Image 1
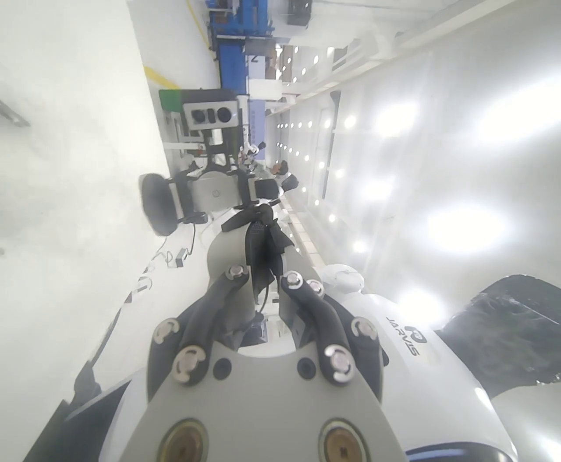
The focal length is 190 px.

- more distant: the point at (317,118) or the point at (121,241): The point at (317,118)
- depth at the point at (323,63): 6.00m
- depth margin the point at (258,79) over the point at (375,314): 5.62m
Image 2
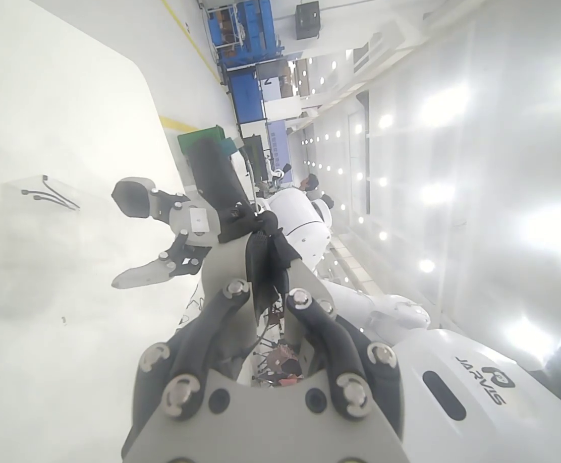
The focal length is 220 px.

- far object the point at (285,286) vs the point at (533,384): The point at (533,384)
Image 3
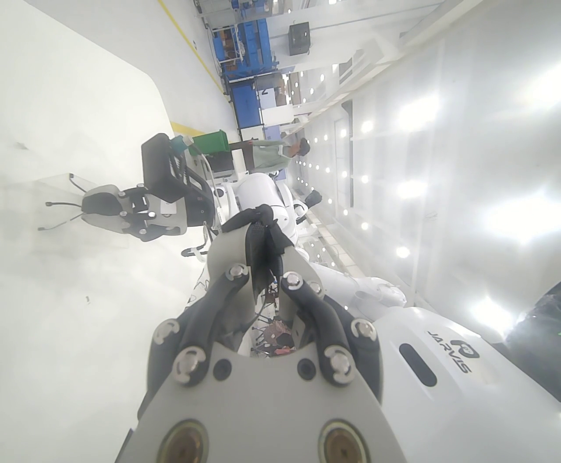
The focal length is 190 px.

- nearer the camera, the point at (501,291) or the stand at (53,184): The stand at (53,184)
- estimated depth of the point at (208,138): 2.35m
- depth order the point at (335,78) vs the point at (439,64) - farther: The point at (335,78)
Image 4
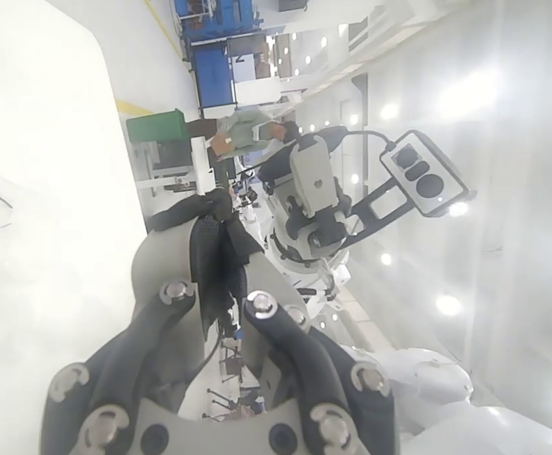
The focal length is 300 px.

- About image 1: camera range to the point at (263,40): 5.33m
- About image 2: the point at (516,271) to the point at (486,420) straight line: 5.06m
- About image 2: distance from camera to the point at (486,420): 0.28m
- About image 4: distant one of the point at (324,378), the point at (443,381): The point at (443,381)
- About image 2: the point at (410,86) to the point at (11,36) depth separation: 4.78m
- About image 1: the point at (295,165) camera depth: 7.77m
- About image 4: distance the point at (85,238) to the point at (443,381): 0.62m
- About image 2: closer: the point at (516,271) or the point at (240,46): The point at (516,271)
